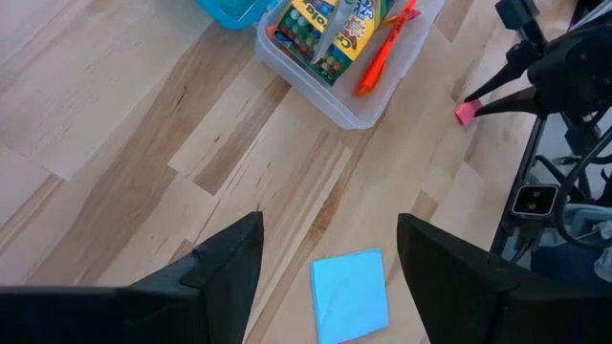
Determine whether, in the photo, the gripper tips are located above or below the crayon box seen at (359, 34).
Below.
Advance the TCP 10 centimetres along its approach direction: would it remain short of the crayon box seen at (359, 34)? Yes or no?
Yes.
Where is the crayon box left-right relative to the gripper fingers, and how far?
3.5 centimetres to the right.
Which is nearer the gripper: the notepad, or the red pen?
The notepad.
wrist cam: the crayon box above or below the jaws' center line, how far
7.9 centimetres up.
